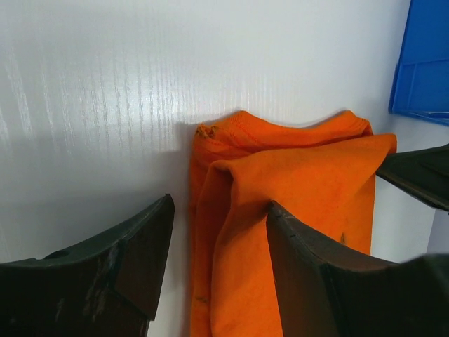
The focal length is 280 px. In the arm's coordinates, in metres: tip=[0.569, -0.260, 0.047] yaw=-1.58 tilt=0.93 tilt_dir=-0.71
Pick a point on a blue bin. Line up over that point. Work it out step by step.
Blue bin: pixel (419, 91)
Going straight down, the gripper lands at: (214, 206)
Error right in the image ≈ 0.266 m
Error up in the image ≈ 0.071 m
Image right, in the arm's axes = (cos(yaw), sin(yaw)) = (cos(-1.58), sin(-1.58)) = (-0.009, -1.000)
Image up, in the arm's axes = (-sin(yaw), cos(yaw)) = (1.000, -0.009)
Move = error right * image right + error up * image up = 0.266 * (-0.009, -1.000) + 0.071 * (1.000, -0.009) = (0.069, -0.267) m
Goal = tip + move = (0.569, -0.260) + (0.069, -0.267) = (0.638, -0.527) m
Distance to move = sqrt(0.069^2 + (-0.267)^2) = 0.276 m
Already lined up (within 0.02 m)? 0.276 >= 0.02, so no
